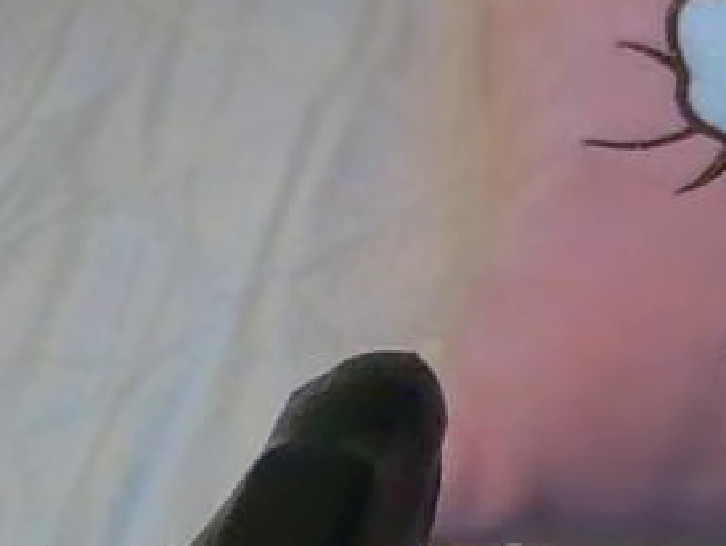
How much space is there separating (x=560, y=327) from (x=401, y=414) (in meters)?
0.12

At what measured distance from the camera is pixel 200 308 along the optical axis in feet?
1.33

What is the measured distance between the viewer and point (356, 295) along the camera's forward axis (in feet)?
1.25

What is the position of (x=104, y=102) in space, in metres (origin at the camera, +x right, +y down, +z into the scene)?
(-0.121, -0.081, 0.546)

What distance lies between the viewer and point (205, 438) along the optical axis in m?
0.36

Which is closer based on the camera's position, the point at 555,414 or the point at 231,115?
the point at 555,414

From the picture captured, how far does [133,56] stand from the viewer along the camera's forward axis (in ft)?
1.89

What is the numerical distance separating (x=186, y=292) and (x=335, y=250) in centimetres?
5.8

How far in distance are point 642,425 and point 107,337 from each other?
257 mm

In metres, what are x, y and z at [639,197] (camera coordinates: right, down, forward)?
(0.055, -0.015, 0.210)

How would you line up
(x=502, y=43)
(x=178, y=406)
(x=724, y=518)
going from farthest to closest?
1. (x=178, y=406)
2. (x=502, y=43)
3. (x=724, y=518)

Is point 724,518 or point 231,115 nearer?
point 724,518

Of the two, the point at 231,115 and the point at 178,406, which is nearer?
the point at 178,406

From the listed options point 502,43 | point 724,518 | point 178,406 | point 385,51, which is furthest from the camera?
point 385,51

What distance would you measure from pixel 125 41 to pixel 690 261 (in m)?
0.45

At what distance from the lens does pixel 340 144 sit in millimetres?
453

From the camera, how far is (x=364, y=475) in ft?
0.25

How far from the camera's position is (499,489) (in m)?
0.20

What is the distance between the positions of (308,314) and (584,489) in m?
0.19

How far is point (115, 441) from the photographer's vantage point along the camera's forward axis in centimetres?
36.9

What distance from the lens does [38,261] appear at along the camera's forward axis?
45.8cm

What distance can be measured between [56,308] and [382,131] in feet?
0.47

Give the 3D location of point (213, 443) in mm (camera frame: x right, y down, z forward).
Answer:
(-46, 55, 353)
